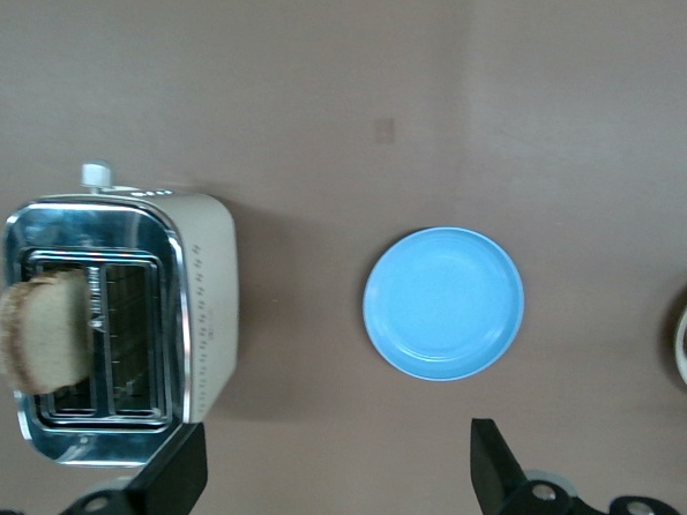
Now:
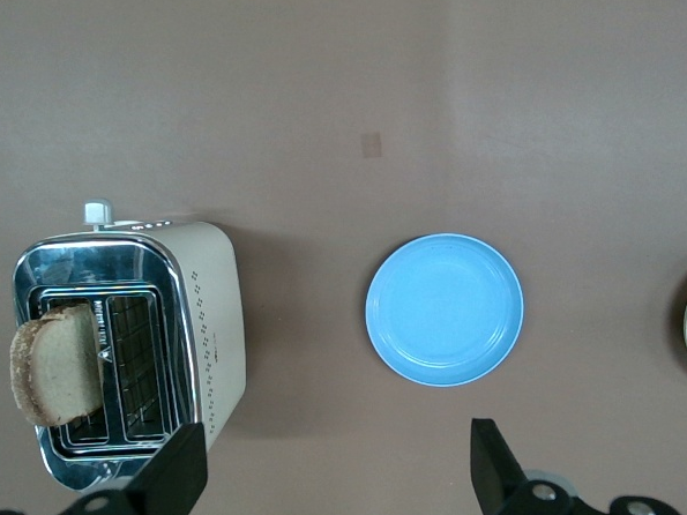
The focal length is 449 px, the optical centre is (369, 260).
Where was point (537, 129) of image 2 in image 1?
[552, 130]
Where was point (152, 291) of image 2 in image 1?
[152, 262]
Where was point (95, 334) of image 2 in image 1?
[87, 301]
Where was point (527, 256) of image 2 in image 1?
[529, 257]
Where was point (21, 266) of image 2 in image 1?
[13, 224]
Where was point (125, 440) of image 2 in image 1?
[110, 414]
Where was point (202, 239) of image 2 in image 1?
[204, 212]
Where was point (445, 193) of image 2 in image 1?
[454, 186]
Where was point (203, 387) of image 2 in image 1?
[196, 365]
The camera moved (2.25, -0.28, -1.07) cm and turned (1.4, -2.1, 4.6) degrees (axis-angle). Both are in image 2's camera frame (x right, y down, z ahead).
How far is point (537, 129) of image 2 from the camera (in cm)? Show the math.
In image 1: (552, 130)
Lens distortion: small
Corrected for the turn = (552, 130) rotated by (-1.4, 2.1, -4.6) degrees = (559, 125)
Parallax in x = 559 - 537 = 22 px
Pixels from centre = 559 - 369 = 190 px
Depth = (focal length · move right - pixels from centre · move ahead) / parallax = (449 · 2.25 - 190 · (-1.07)) / 22 = (1010.25 - (-203.3)) / 22 = 1213.55 / 22 = 55.2 cm
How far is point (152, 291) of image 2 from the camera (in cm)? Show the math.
In image 1: (152, 262)
Lens distortion: small
Corrected for the turn = (152, 262) rotated by (-1.4, 2.1, -4.6) degrees = (173, 289)
Parallax in x = 173 - 152 = 21 px
Pixels from centre = 173 - 369 = -196 px
Depth = (focal length · move right - pixels from centre · move ahead) / parallax = (449 · 2.25 - (-196) · (-1.07)) / 21 = (1010.25 - 209.72) / 21 = 800.53 / 21 = 38.1 cm
